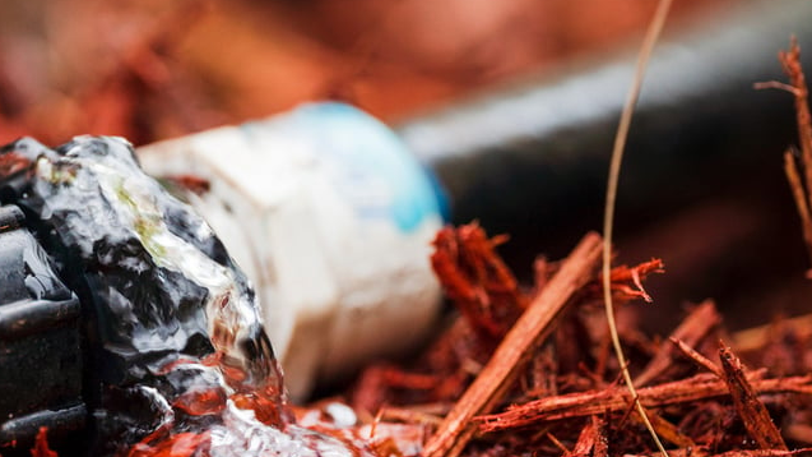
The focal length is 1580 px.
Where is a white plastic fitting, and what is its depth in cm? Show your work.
Location: (320, 231)
Edge pixels: (237, 128), (409, 347)
Apparent size = sqrt((409 - 237)^2 + (347 - 128)^2) = 278 px
Physical size: about 4.2 cm
Depth = focal length * physical size / apparent size = 1580 * 4.2 / 278 = 23.9 cm
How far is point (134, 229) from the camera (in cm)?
21.1
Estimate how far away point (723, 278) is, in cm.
33.0
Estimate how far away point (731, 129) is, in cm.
30.4
